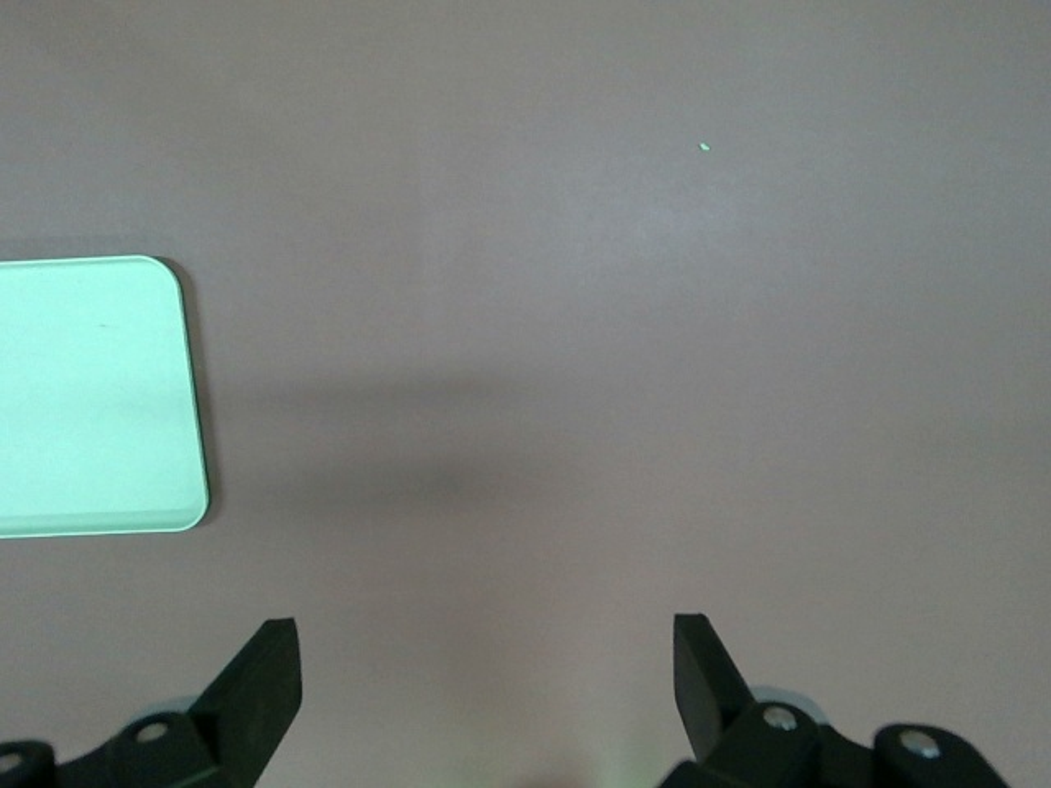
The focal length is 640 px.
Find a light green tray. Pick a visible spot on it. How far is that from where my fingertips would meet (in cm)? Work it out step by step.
Where the fingertips would meet: at (487, 627), depth ≈ 16.4 cm
Light green tray: at (100, 430), depth ≈ 61.1 cm
Ahead = object depth - fingertip depth = 61.1 - 16.4 = 44.7 cm
Right of the fingertips ≈ -40.5 cm
Down from the fingertips ≈ -2.6 cm
Distance = sqrt(ahead^2 + right^2 + down^2) = sqrt(44.7^2 + (-40.5)^2 + (-2.6)^2) = 60.4 cm
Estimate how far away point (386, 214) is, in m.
0.572
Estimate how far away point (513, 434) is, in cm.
60.7
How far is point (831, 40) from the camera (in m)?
0.537
